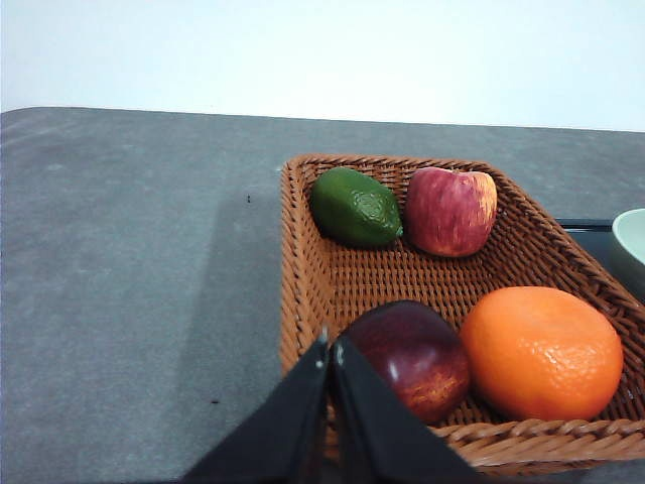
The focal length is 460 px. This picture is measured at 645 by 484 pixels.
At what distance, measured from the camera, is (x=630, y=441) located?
0.584ft

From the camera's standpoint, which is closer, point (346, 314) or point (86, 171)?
point (346, 314)

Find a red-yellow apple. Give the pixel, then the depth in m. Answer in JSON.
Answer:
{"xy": [450, 210], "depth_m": 0.338}

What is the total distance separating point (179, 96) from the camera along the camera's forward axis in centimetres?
68.2

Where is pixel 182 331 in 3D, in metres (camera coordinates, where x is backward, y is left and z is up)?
(-0.302, 0.100, -0.059)

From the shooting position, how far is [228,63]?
0.663 meters

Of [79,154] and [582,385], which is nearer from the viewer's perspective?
[582,385]

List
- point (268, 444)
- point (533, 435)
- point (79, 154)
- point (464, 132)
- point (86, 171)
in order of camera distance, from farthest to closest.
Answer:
point (464, 132) → point (79, 154) → point (86, 171) → point (533, 435) → point (268, 444)

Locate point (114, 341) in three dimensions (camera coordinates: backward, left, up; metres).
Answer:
(-0.290, 0.139, -0.063)

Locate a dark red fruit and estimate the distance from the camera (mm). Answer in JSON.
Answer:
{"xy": [413, 358], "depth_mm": 201}

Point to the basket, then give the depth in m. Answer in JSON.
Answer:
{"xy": [303, 252], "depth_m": 0.275}

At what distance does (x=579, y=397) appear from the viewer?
207 mm

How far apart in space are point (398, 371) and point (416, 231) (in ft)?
0.580

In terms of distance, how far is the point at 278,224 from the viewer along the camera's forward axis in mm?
432

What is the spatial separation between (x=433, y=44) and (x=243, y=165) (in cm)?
35.0

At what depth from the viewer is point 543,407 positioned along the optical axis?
210mm

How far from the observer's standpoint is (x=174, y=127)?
2.099ft

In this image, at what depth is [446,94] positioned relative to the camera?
0.723 metres

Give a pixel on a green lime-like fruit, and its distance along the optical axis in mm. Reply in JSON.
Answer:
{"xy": [354, 208], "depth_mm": 353}

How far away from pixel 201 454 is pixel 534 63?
0.717 metres

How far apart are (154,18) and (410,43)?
359 mm
